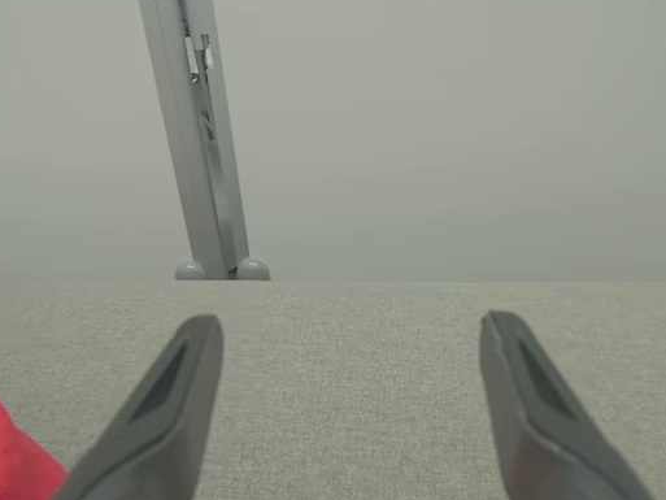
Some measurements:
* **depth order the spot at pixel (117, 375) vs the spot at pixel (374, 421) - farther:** The spot at pixel (117, 375).
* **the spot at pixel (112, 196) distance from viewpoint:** 76.6 cm.
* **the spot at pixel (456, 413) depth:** 31.5 cm.
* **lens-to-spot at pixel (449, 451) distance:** 29.0 cm.
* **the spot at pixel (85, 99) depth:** 71.7 cm.
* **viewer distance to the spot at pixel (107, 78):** 70.2 cm.
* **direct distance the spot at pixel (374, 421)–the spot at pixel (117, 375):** 15.1 cm.
